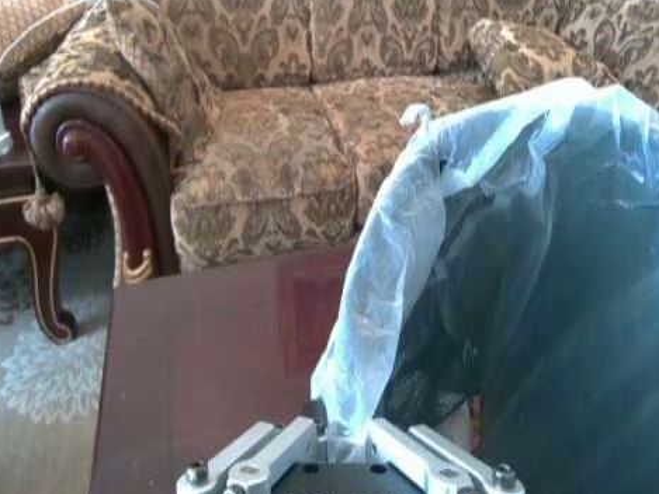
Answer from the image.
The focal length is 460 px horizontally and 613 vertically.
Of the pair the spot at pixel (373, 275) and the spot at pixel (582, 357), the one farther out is the spot at pixel (582, 357).
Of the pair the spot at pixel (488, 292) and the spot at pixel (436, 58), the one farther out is the spot at pixel (436, 58).
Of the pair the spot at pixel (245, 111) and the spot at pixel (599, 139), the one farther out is the spot at pixel (245, 111).
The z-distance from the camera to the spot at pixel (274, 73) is 171 centimetres.
